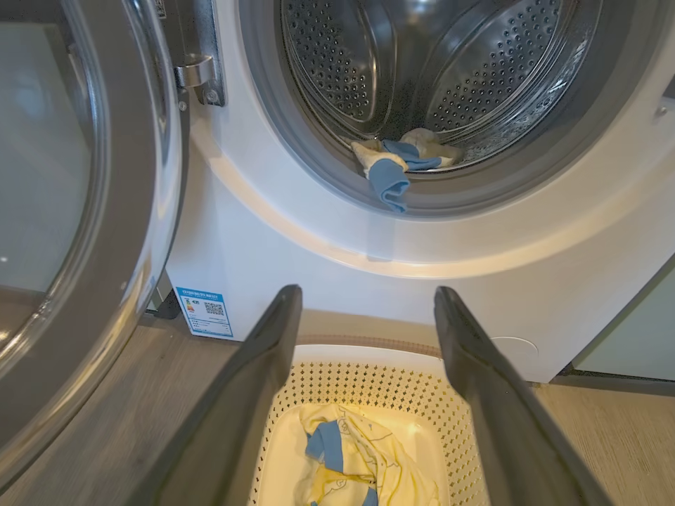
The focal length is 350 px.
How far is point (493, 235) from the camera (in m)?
0.382
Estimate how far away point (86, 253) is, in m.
0.211
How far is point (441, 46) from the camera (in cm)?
55.5
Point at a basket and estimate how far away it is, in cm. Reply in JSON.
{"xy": [391, 381], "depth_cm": 46.6}
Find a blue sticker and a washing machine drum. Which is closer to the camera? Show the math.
Blue sticker: pixel (204, 308), depth ~ 48.2 cm
Washing machine drum: pixel (432, 53), depth ~ 56.5 cm
Compare the depths: 48.2 < 56.5
Closer: blue sticker
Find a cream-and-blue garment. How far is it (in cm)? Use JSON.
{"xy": [366, 471], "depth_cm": 39.2}
